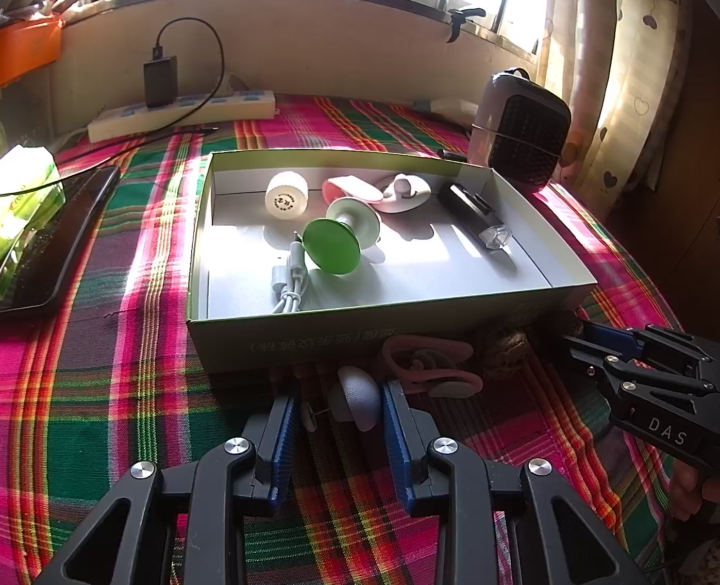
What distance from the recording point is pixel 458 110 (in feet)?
1.506

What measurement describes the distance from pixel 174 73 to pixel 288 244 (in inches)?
13.36

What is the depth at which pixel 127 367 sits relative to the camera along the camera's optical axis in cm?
11.3

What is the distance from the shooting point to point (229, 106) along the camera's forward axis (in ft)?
1.037

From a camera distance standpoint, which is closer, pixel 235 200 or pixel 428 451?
pixel 428 451

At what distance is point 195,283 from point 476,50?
26.38 inches

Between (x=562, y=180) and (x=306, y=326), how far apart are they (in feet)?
1.836

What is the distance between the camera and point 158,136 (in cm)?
28.2

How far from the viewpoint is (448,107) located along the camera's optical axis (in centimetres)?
46.5

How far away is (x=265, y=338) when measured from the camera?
0.112 m

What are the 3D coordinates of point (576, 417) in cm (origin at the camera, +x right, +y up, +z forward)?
(12.8, -7.1, 14.3)

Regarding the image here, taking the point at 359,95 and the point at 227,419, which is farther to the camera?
the point at 359,95

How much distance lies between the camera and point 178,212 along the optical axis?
0.623ft

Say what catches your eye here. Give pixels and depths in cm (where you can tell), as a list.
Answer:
- plaid tablecloth (81, 366): 10.5 cm
- white round cap (286, 195): 18.6 cm
- shallow open box (381, 326): 12.7 cm
- grey cable (290, 284)
- dark phone (50, 242)

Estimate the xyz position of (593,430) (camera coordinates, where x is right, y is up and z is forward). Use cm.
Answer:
(14.2, -8.0, 13.9)

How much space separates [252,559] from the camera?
0.077m

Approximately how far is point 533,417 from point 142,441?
0.605ft

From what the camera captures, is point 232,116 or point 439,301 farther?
point 232,116
